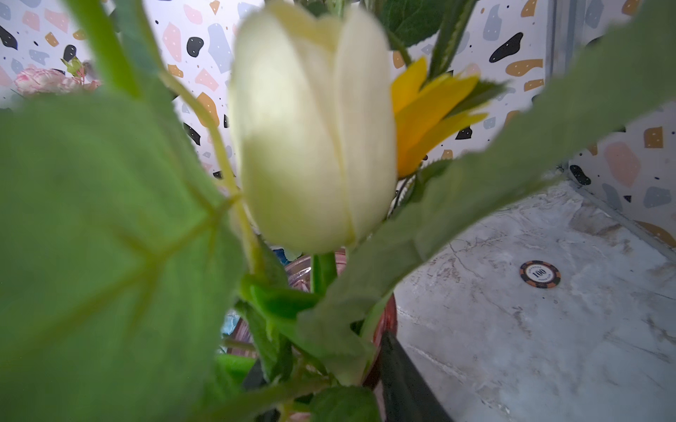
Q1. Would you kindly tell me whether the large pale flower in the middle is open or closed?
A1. The large pale flower is mostly closed.

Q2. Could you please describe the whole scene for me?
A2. A flower arrangement with large green leaves fills much of the view, standing on a pale, marble-patterned surface. Behind it is a light wall covert with a colourful terrazzo-style pattern, and a small round item lies on the surface to the right.

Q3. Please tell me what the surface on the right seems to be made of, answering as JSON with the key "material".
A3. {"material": "marble or a marble-effect material"}

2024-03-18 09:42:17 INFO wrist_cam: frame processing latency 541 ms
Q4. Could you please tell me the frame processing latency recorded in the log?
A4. The recorded frame processing latency is 541 ms.

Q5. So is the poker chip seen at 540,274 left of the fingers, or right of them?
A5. Right.

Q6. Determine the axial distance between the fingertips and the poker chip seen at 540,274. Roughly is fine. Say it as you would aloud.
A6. Seven inches.

